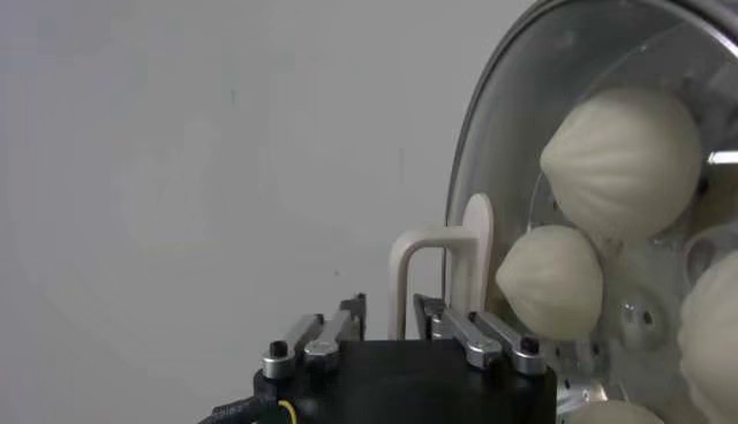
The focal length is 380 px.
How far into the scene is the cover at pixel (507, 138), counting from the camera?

Around 10.9 inches.

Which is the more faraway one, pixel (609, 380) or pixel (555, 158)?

Pixel (609, 380) is the farther one.

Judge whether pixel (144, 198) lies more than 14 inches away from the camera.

yep

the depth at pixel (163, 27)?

The depth is 18.1 inches.

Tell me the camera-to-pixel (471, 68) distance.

19.0 inches from the camera.

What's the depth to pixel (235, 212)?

About 19.0 inches from the camera.

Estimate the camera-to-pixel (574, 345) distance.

9.9 inches from the camera.

